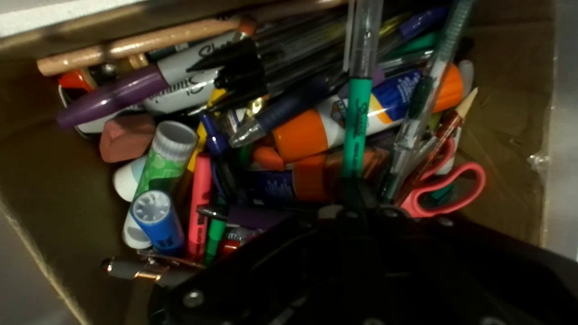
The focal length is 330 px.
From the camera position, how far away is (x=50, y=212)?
0.480 ft

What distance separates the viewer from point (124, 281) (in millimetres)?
183

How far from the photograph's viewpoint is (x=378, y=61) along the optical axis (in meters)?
0.167

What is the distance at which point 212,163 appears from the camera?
0.166 metres

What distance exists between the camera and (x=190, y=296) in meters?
0.086

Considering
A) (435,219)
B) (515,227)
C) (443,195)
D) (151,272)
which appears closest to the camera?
(435,219)

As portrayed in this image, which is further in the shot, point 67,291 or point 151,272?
point 151,272

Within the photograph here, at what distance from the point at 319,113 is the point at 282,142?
25mm

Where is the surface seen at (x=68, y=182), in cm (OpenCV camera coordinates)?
(-10.7, 0.9, 16.0)

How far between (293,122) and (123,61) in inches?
3.35

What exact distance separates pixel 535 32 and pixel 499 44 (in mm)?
18

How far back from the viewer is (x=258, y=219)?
0.569ft

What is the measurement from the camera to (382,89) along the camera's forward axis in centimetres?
17.4

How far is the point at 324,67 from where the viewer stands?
163mm

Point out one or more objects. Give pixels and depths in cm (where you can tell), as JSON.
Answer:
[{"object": "orange-capped glue stick", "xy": [302, 135], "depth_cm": 17.3}, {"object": "green marker", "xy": [356, 122], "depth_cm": 16.5}, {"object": "clear pen", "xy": [420, 103]}, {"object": "pink highlighter", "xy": [199, 208], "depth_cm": 17.0}]

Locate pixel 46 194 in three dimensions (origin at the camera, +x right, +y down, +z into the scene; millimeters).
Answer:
(-108, 13, 146)

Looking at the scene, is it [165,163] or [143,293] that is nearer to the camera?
[165,163]

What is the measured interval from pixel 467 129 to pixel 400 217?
4.44 inches
